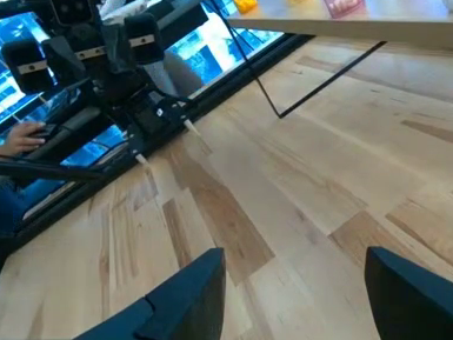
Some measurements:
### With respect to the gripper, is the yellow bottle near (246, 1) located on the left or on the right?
left

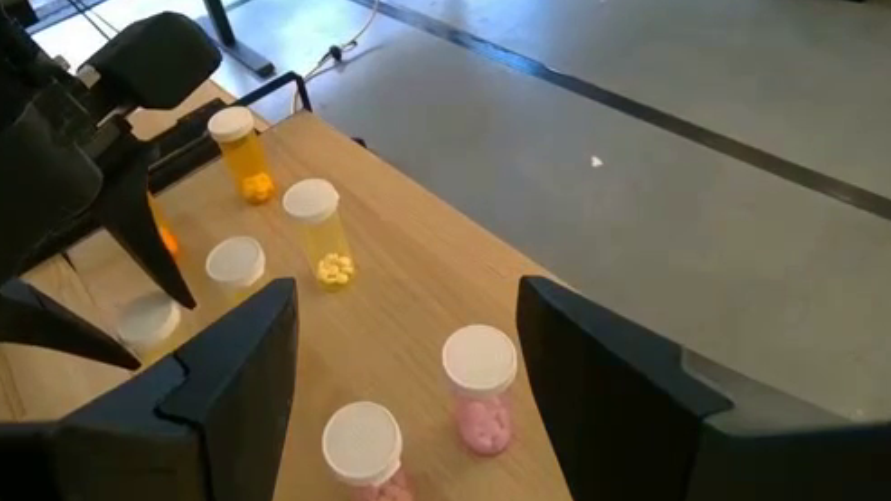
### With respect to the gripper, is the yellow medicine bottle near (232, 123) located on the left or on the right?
left

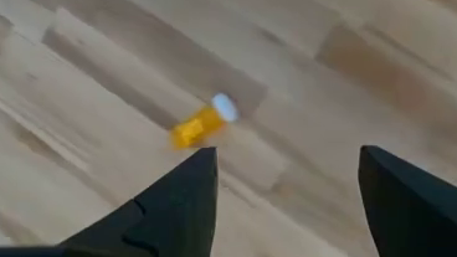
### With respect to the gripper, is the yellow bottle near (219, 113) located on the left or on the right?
left

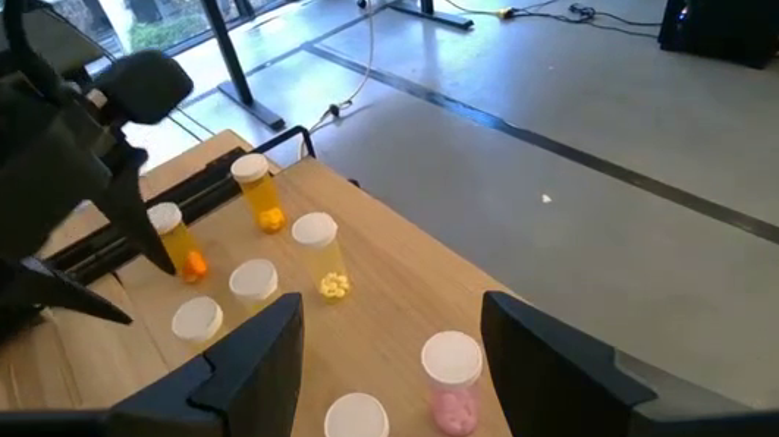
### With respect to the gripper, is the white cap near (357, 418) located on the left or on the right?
left

